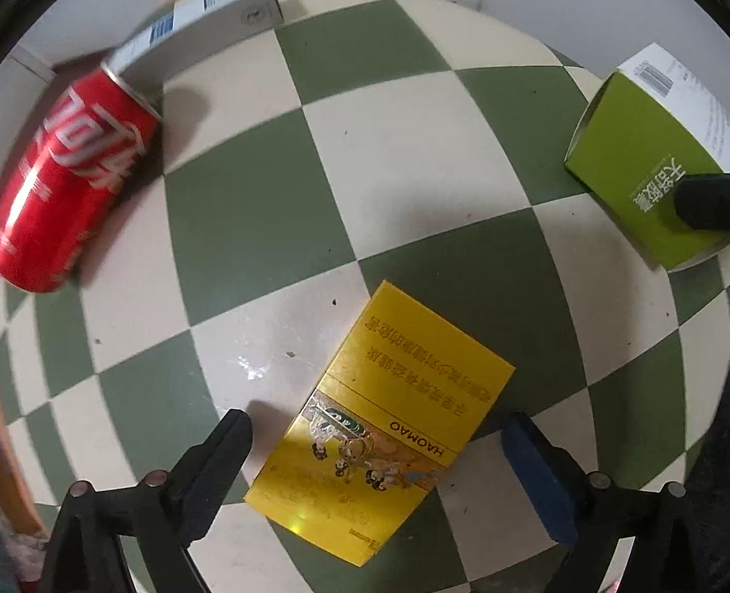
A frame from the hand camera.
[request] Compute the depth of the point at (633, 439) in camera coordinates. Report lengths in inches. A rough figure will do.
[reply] 4 in
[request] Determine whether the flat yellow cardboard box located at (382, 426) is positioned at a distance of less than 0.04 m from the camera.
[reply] No
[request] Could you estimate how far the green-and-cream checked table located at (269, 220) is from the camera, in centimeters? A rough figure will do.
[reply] 12 cm
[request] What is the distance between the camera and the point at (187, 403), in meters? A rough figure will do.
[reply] 0.11 m
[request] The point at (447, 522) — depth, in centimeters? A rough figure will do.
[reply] 10 cm
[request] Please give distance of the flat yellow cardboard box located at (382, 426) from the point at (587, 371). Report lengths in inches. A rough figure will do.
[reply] 3 in
